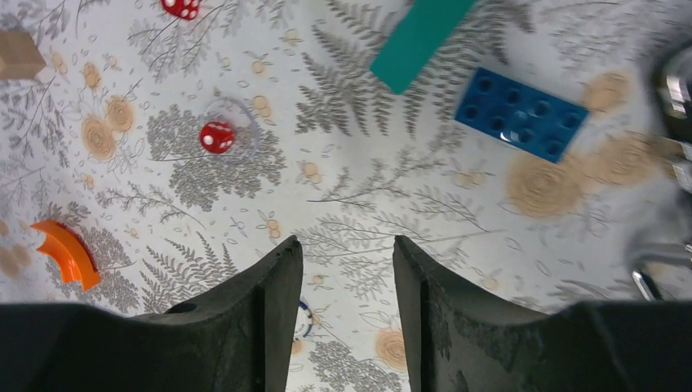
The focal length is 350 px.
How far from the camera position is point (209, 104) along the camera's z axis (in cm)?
26.9

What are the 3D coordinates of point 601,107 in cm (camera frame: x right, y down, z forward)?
(13.6, -5.0, 18.9)

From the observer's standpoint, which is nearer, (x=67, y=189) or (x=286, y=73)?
(x=286, y=73)

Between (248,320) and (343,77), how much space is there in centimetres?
18.9

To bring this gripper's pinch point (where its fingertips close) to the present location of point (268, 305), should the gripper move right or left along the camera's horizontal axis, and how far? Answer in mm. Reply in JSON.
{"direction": "left", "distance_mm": 19}

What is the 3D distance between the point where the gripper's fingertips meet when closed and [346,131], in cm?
11.2

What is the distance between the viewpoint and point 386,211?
25.1cm

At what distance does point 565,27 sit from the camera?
7.17 inches

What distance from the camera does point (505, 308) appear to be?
79 mm

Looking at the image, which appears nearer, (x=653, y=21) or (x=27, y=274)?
(x=653, y=21)

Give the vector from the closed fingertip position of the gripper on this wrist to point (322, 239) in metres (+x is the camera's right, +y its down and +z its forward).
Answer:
(-0.020, 0.013, 0.128)

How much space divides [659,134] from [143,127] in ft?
1.18

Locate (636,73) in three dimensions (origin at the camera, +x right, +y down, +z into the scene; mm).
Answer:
(147, -65, 179)

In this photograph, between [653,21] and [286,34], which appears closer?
[653,21]

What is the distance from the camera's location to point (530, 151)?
199 millimetres

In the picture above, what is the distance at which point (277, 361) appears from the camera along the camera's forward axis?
9.6 centimetres

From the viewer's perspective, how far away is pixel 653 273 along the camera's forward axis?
20.6 centimetres

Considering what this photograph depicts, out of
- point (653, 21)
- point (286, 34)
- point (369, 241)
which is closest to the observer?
point (653, 21)

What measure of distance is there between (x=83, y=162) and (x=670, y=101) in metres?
0.44

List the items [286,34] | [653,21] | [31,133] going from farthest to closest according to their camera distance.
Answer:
[31,133] → [286,34] → [653,21]

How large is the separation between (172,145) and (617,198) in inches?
12.58

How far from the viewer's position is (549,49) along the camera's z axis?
188 mm

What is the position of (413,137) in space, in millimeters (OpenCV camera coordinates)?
(41, -40, 227)

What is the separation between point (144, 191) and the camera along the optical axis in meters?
0.32

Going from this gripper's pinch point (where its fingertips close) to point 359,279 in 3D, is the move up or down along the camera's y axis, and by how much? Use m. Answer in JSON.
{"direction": "down", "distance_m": 0.044}

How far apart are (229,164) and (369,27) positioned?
148 millimetres

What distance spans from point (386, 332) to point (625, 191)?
0.628ft
